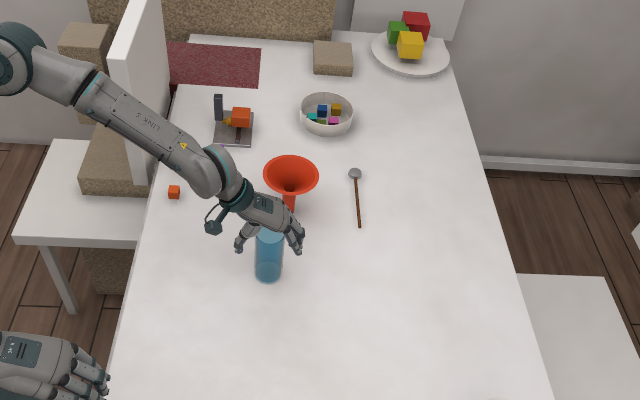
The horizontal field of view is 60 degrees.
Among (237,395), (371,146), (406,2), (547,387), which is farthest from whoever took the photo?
(406,2)

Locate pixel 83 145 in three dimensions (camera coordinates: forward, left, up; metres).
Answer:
(1.784, 0.760, 0.175)

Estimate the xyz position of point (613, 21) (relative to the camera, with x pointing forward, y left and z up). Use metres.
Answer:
(2.054, -1.086, 0.661)

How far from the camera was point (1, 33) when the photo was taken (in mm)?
774

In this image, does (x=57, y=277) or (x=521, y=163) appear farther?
(x=521, y=163)

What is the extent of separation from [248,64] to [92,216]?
0.644m

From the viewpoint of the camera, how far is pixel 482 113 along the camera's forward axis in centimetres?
236.6

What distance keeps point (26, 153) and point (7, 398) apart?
3.710ft

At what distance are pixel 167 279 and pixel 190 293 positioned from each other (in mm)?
61

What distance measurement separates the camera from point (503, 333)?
1.158 m

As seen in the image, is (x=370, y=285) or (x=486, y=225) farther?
(x=486, y=225)

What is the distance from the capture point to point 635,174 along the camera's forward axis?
259.7 centimetres

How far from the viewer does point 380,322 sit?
114.6cm

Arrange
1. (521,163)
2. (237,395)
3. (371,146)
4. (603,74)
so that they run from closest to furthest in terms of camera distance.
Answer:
(237,395), (371,146), (603,74), (521,163)

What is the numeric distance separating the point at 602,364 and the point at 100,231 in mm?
1401

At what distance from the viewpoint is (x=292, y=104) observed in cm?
159.3

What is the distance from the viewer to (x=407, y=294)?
119.9 cm

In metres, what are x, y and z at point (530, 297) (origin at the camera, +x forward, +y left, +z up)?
(1.562, -0.592, -0.274)

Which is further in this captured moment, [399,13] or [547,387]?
[399,13]

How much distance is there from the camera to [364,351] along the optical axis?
1099 millimetres

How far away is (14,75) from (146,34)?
55.2 centimetres

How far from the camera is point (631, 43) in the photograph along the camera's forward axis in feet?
6.974

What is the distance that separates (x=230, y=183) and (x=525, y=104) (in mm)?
1780
